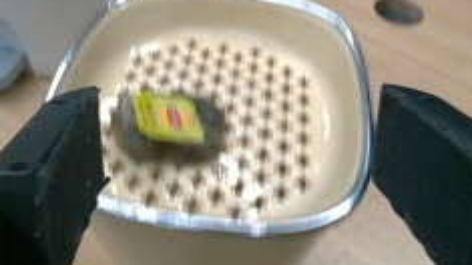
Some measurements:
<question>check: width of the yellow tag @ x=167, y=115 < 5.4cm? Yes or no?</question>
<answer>Yes</answer>
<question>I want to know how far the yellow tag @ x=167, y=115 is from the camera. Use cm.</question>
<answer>It's about 20.2cm away.</answer>
